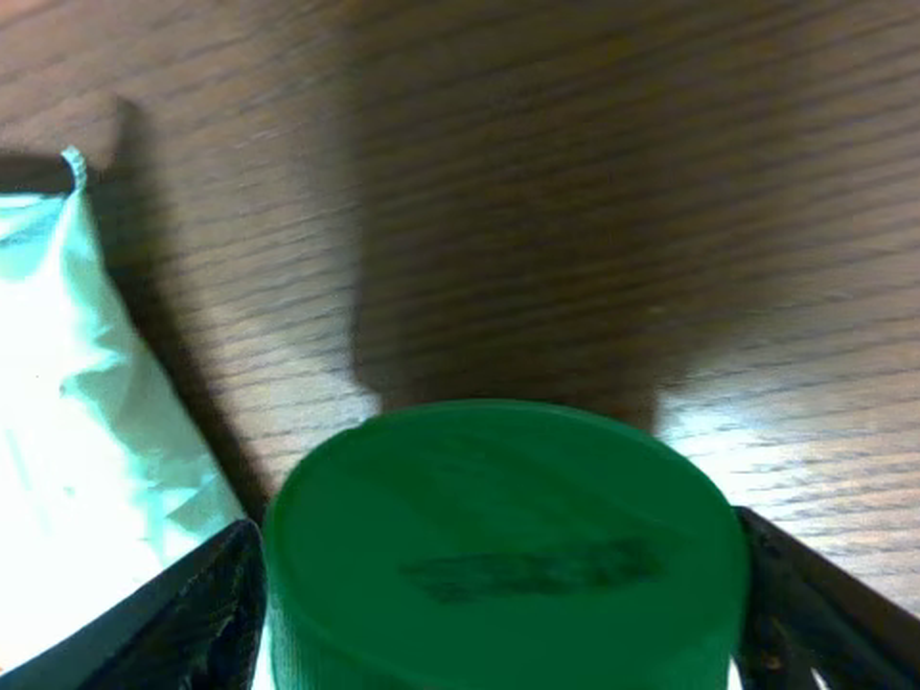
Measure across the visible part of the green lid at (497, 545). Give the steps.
True size ~ 6.2 cm
Opposite edges: (267, 545), (742, 545)
Size in pixels = 742 - 267 = 475 px
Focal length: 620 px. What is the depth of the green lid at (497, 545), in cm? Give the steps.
Distance = focal length * true size / size in pixels = 620 * 6.2 / 475 = 8.1 cm
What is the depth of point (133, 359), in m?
0.111
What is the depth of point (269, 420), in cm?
13.0
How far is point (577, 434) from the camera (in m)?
0.098
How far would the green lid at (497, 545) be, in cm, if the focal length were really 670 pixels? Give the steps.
Distance = focal length * true size / size in pixels = 670 * 6.2 / 475 = 8.7 cm
